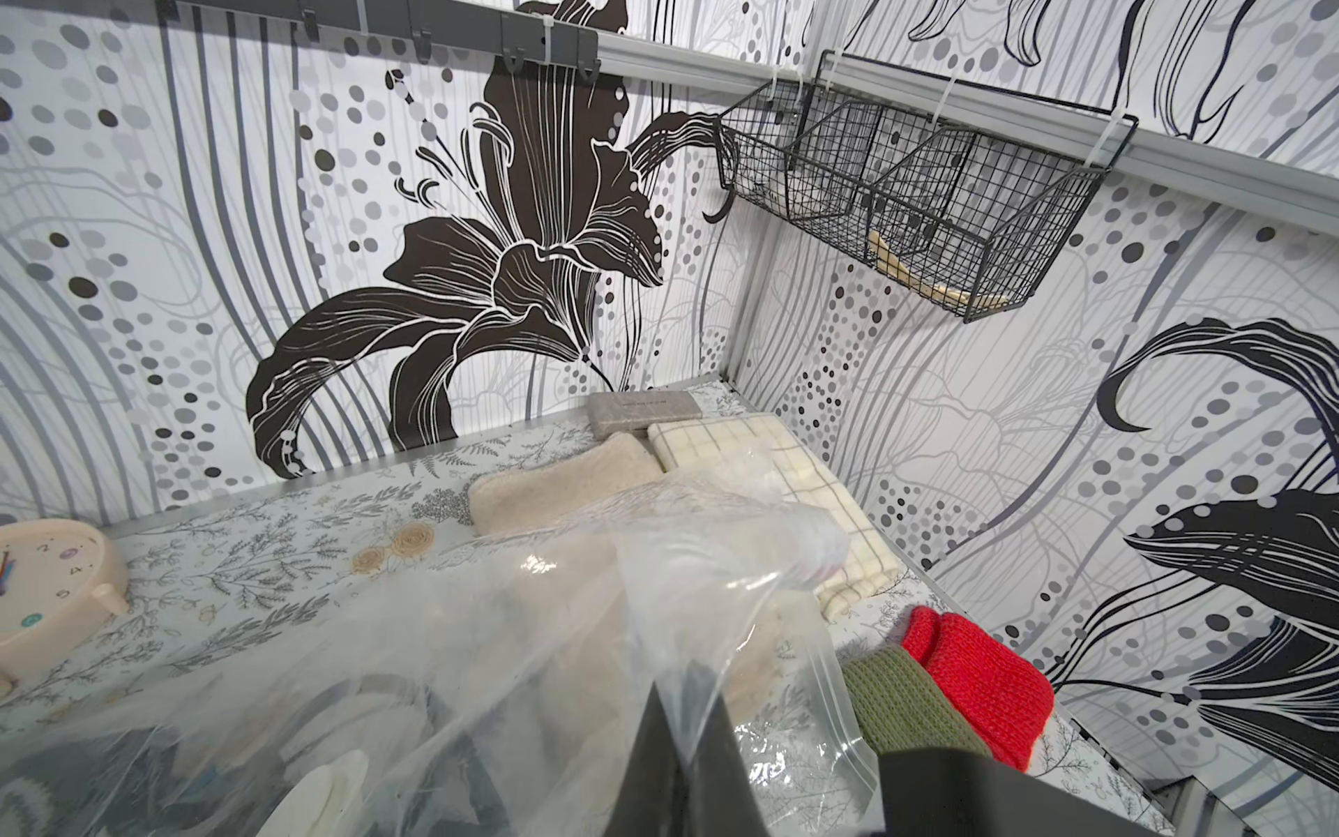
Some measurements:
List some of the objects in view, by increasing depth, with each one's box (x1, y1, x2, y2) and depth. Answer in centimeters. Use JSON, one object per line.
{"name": "red knitted cloth", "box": [902, 607, 1054, 771], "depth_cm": 44.3}
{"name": "beige folded towel", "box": [469, 432, 663, 536], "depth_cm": 50.2}
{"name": "beige checkered towel", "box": [648, 414, 905, 620], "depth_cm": 54.2}
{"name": "gray box", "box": [588, 390, 702, 440], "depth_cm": 65.4}

